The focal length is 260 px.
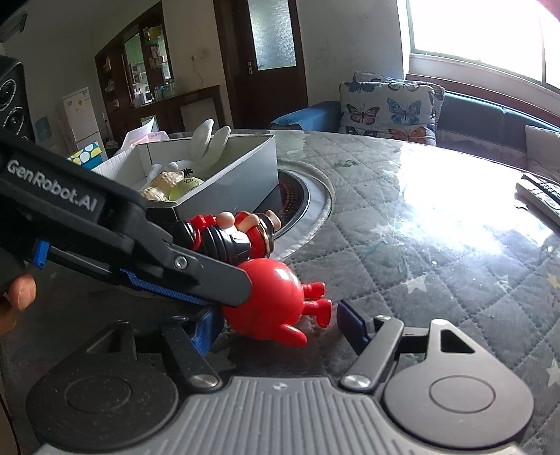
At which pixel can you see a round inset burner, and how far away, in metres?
[298, 200], 0.305 metres

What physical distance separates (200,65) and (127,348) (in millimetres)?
2909

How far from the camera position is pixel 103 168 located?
0.343 metres

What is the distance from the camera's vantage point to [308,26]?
4.813ft

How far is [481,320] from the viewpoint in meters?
0.138

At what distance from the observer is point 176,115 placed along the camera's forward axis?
2600 millimetres

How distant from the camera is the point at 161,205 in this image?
7.06 inches

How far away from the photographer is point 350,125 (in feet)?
4.678

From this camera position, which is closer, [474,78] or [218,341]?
[218,341]

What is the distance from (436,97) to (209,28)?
84.44 inches

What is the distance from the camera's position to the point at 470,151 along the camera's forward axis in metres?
1.223

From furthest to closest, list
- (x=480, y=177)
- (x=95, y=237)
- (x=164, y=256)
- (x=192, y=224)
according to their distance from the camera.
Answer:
(x=480, y=177)
(x=192, y=224)
(x=164, y=256)
(x=95, y=237)

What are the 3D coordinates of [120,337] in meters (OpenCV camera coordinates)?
(-0.052, 0.031, 0.069)

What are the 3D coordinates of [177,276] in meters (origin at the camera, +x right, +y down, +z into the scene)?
(-0.042, 0.014, 0.099)

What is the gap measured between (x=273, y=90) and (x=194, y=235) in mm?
2456

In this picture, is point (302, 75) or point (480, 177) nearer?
point (480, 177)

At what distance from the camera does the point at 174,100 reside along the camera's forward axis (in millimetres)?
1929
